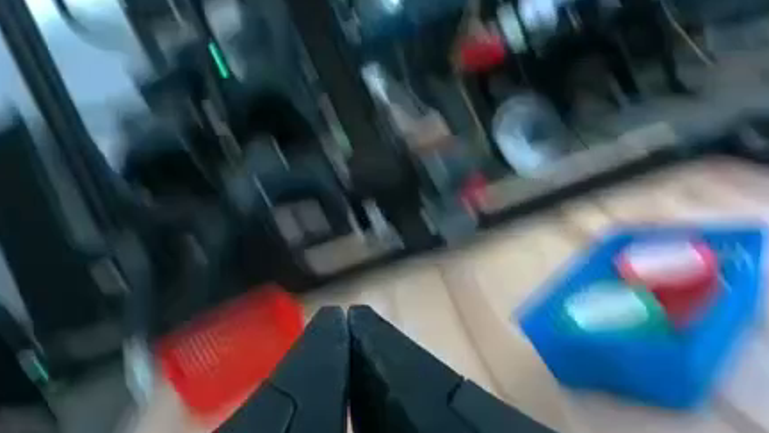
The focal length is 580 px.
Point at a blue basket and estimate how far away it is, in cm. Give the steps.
Pixel: (657, 369)
Endpoints: (518, 316), (755, 316)
Apparent size = 755 − 518 = 237 px
Actual size ≈ 15.1 cm
Distance from the camera = focal length × actual size ÷ apparent size = 580 × 15.1 ÷ 237 = 37.0 cm
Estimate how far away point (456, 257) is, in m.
0.710
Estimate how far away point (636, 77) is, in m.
4.401
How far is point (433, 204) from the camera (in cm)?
75.0
